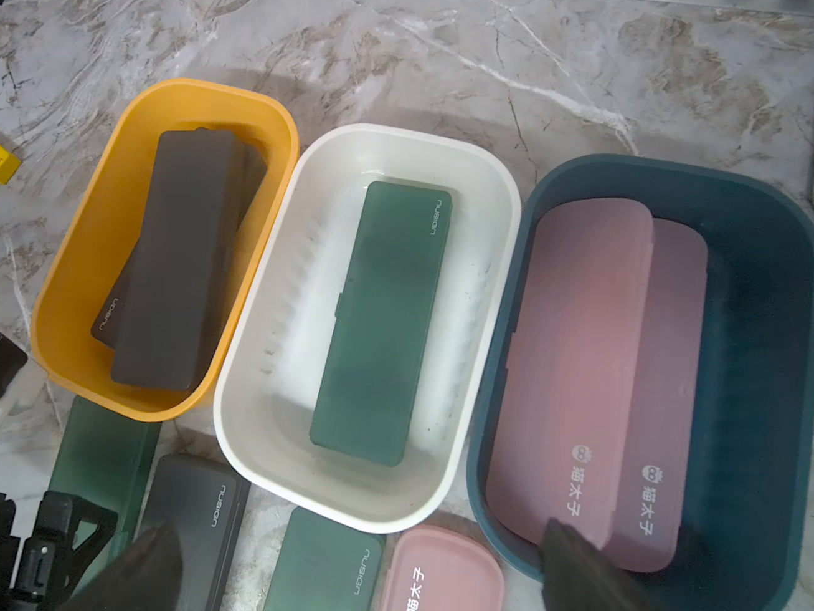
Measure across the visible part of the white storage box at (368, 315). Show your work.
Physical span ≈ 24.7 cm
Edges: (313, 510), (420, 133)
Span in the image = sqrt((420 - 313)^2 + (510 - 133)^2) = 392 px
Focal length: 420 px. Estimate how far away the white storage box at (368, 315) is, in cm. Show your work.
Distance from the camera = focal length * physical span / span in the image = 420 * 24.7 / 392 = 26.5 cm
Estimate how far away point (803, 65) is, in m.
0.326
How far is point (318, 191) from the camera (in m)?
0.334
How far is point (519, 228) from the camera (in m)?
0.270
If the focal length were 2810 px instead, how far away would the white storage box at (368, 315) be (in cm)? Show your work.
Distance from the camera = focal length * physical span / span in the image = 2810 * 24.7 / 392 = 177.1 cm
